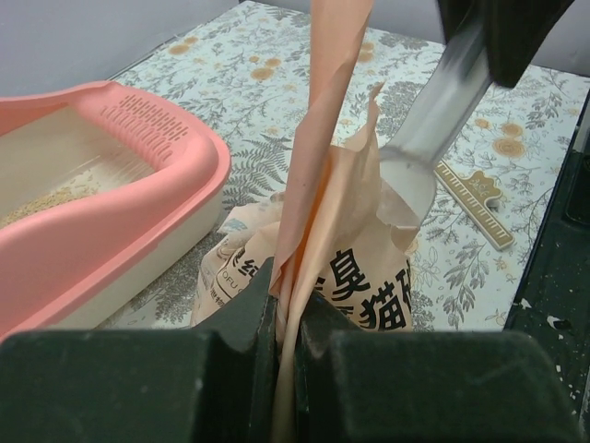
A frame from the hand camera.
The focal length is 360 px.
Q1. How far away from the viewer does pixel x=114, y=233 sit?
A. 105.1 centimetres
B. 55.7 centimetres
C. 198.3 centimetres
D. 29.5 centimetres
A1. D. 29.5 centimetres

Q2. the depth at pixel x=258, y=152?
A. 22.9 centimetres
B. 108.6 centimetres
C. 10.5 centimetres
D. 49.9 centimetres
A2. D. 49.9 centimetres

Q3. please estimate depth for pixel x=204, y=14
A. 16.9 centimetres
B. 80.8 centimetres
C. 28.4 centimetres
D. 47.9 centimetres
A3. B. 80.8 centimetres

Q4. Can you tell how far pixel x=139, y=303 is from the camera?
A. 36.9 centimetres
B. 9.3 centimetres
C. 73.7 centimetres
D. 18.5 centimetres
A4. A. 36.9 centimetres

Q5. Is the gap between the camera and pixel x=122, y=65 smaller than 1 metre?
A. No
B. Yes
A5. B. Yes

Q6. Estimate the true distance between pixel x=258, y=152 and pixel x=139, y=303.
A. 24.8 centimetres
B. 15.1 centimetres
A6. A. 24.8 centimetres

